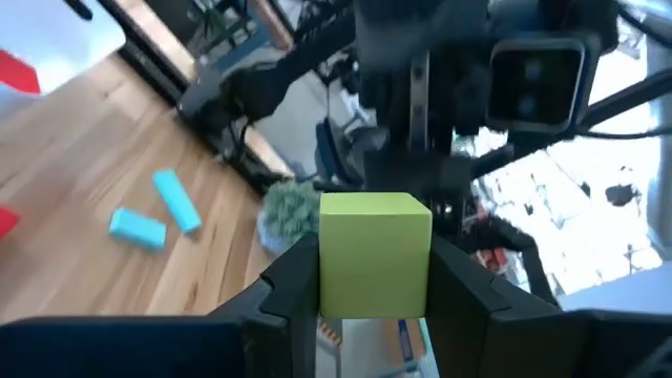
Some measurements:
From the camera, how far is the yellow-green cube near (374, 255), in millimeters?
89 mm
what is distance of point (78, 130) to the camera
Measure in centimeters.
39.1 cm
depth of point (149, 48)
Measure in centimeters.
54.8 cm
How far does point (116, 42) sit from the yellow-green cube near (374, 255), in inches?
18.2 in
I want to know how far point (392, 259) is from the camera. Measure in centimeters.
8.9 cm
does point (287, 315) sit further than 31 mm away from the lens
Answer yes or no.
yes
